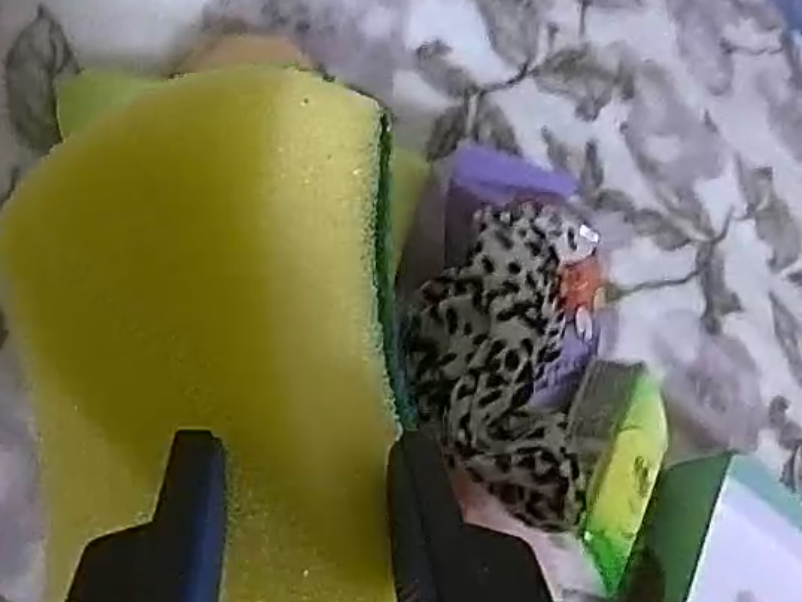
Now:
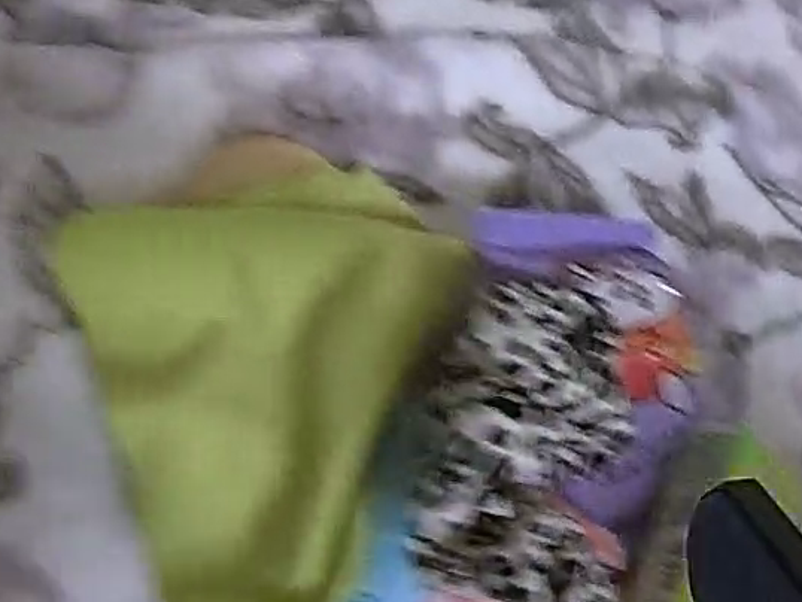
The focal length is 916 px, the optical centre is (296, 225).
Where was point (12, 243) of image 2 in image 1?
[4, 88]
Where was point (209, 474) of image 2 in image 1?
hidden
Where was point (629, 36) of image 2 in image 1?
[554, 11]
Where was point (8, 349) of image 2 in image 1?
out of view
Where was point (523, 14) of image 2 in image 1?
out of view
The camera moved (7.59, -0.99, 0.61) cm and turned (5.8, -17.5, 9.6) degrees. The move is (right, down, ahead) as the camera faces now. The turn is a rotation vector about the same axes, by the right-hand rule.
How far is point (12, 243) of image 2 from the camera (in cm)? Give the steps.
Same point in image 1: (4, 88)
Lens distortion: too large to triangulate
Depth ~ 25.9 cm
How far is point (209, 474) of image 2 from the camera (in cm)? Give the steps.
Same point in image 1: hidden, so can't triangulate
Depth ~ 21.0 cm
